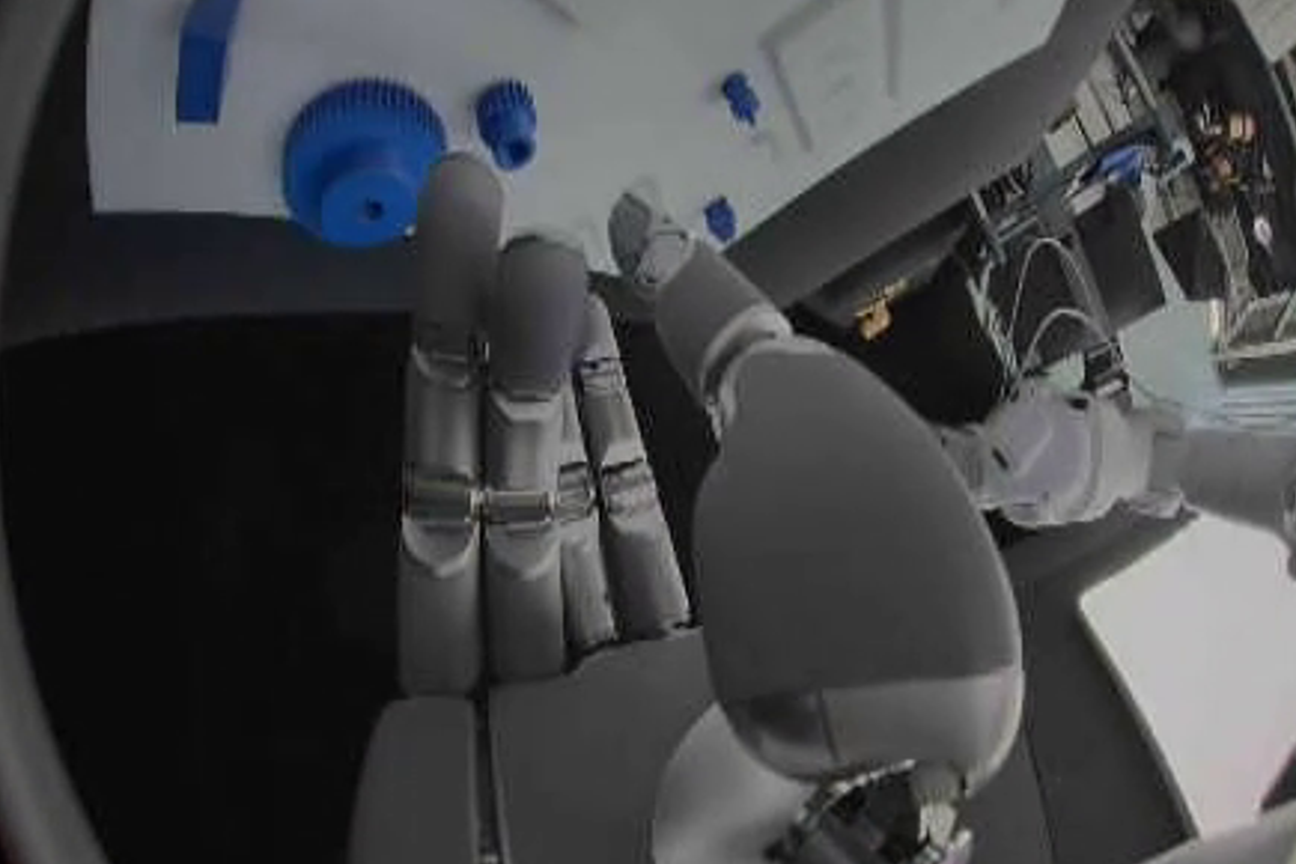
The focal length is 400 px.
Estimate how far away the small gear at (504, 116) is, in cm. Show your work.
True size ≈ 2.7 cm
Endpoints: (504, 81), (504, 168)
Apparent size = 168 - 81 = 87 px
Distance = focal length · true size / apparent size = 400 · 2.7 / 87 = 12.4 cm
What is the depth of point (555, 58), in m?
0.123
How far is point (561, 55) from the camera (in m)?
0.123
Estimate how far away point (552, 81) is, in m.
0.132
